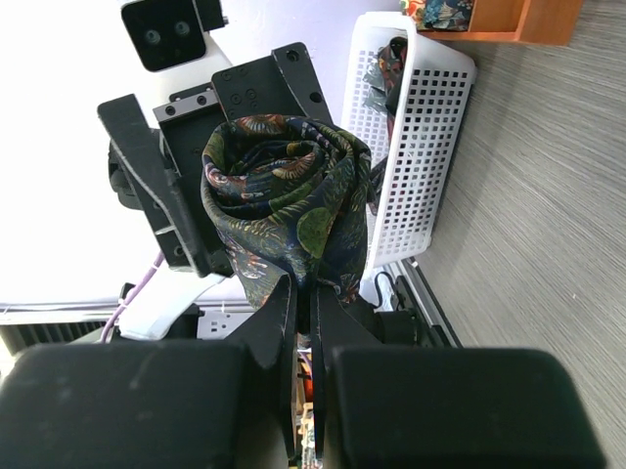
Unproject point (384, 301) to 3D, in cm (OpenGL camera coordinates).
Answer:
(13.5, -12.9, -73.5)

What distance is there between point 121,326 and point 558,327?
468mm

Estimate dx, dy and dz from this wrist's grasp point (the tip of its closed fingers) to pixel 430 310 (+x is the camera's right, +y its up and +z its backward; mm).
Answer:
(176, -95, -420)

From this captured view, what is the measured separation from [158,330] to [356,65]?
19.56 inches

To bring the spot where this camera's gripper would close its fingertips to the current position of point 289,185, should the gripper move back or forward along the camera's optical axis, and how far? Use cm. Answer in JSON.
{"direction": "back", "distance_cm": 2.1}

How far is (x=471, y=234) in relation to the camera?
0.467 metres

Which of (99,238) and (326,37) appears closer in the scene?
(326,37)

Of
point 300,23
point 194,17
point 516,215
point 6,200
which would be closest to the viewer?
point 194,17

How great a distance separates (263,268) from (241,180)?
32 mm

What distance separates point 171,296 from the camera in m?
0.427

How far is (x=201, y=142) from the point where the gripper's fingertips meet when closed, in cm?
13.3

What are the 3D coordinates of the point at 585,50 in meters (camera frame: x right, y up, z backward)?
(0.221, 0.150, -0.309)

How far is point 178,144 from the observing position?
0.237m

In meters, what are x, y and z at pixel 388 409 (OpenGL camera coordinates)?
(0.007, -0.016, -0.034)

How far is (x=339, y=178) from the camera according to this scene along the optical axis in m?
0.129

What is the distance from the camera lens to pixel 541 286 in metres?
0.355

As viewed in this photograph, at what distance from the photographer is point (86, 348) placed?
0.035 m

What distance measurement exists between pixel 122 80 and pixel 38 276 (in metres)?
0.475

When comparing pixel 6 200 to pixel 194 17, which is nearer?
pixel 194 17

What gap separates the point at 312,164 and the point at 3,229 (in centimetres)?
85.4

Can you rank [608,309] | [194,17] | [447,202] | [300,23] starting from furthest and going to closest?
[300,23]
[447,202]
[608,309]
[194,17]

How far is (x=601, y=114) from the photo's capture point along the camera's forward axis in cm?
29.5

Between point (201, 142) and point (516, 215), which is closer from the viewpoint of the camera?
point (201, 142)

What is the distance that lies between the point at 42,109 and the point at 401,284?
67.0cm

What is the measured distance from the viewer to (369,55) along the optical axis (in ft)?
2.023

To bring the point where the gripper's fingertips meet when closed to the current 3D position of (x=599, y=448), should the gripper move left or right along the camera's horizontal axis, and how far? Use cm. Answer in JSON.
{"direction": "right", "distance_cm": 2.5}

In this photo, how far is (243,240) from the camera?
5.09 inches
